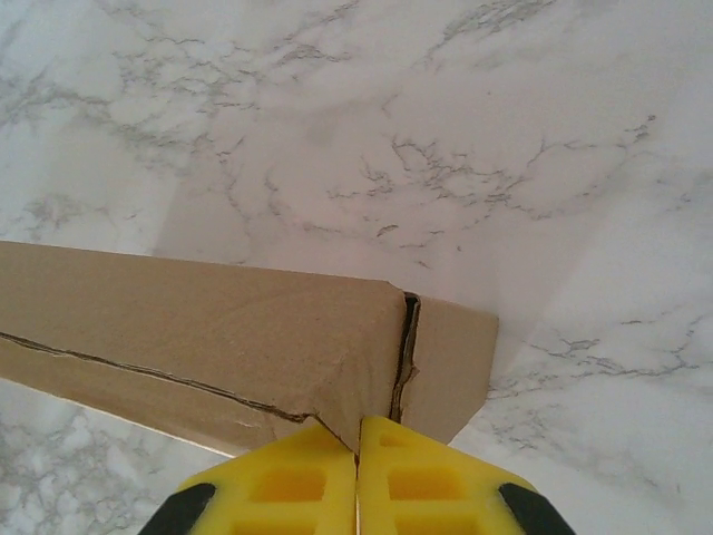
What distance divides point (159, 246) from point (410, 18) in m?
0.262

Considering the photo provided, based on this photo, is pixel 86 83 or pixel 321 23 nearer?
pixel 321 23

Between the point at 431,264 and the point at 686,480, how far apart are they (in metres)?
0.163

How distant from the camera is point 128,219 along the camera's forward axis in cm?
38.7

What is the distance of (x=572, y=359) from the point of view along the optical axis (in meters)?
0.230

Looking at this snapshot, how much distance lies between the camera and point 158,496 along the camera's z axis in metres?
0.326

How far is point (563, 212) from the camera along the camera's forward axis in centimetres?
24.3

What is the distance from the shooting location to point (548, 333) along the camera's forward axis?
23.7 centimetres

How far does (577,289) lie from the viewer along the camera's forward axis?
23.4 cm

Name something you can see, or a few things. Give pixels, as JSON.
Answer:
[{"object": "box", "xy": [201, 323]}]

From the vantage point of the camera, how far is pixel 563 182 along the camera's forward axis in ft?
0.805

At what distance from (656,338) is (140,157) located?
40.9 centimetres

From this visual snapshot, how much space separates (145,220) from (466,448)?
31.2cm

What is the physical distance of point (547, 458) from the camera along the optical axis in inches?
8.97

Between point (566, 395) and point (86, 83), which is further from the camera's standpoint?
point (86, 83)

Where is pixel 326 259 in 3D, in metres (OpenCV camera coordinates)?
(-0.020, -0.008, 0.299)

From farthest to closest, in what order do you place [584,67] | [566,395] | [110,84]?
1. [110,84]
2. [584,67]
3. [566,395]

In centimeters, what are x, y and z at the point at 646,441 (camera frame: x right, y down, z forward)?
(14.2, 8.3, 21.2)
